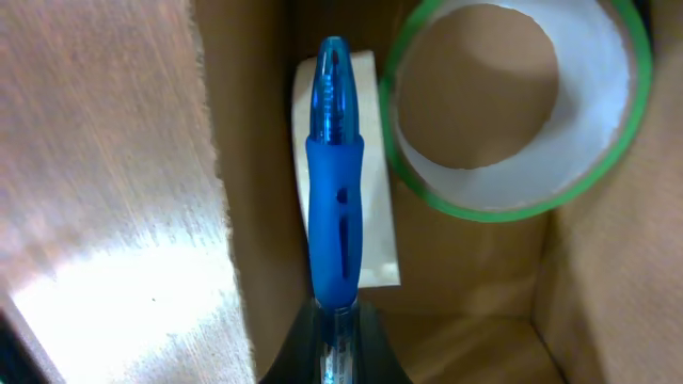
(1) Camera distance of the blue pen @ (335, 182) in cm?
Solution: 7.2
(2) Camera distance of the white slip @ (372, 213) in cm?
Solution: 12.5
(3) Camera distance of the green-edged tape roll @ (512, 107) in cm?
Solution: 16.8
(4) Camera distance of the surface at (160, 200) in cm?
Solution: 20.8
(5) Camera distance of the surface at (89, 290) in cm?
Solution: 24.1
